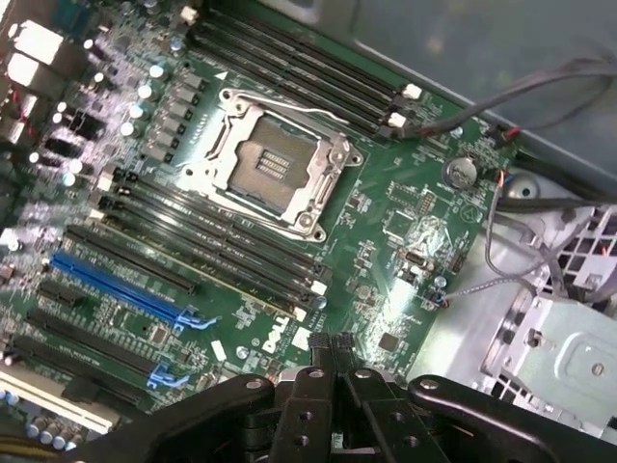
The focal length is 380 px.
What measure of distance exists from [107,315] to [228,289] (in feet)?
0.272

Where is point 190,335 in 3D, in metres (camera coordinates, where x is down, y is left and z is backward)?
(0.066, 0.079, -0.254)

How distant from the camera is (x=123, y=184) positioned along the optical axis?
0.241 metres

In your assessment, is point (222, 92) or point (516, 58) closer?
point (516, 58)

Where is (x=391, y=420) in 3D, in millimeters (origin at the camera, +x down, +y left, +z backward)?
(41, -19, -84)

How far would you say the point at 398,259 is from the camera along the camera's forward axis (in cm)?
25.5

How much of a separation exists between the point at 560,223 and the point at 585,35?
0.510ft

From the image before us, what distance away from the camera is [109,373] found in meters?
0.254

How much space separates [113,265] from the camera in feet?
0.824

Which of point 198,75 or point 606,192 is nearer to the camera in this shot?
point 198,75

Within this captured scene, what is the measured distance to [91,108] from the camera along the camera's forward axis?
0.248m

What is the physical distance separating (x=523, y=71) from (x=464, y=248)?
112 millimetres

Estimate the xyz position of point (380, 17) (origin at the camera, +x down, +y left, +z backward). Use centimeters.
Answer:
(-12.2, -4.1, -21.0)

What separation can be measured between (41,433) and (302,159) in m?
0.250

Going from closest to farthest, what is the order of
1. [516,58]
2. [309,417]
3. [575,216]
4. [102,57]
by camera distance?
[309,417], [516,58], [102,57], [575,216]

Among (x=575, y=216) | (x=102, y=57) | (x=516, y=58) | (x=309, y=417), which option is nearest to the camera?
(x=309, y=417)

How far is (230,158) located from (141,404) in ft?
0.568

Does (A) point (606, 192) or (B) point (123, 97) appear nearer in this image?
(B) point (123, 97)

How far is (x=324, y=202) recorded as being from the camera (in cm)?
24.8

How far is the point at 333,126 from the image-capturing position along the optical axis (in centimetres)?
25.1

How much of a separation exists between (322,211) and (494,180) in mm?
115

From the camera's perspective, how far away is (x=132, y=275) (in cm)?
25.2

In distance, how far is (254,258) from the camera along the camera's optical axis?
0.249 metres
